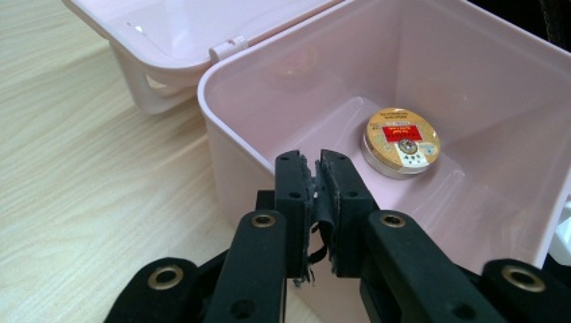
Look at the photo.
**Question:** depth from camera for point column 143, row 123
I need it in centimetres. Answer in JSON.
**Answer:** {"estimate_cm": 27.2}

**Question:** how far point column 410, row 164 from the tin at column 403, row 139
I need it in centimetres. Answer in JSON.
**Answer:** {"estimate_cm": 2.7}

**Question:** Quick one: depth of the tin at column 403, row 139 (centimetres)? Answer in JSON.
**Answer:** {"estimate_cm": 27.1}

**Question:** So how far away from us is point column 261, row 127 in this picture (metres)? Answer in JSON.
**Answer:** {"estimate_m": 0.222}

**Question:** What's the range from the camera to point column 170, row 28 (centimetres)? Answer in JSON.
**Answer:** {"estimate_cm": 21.8}

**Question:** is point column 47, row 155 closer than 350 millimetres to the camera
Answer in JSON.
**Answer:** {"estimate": true}

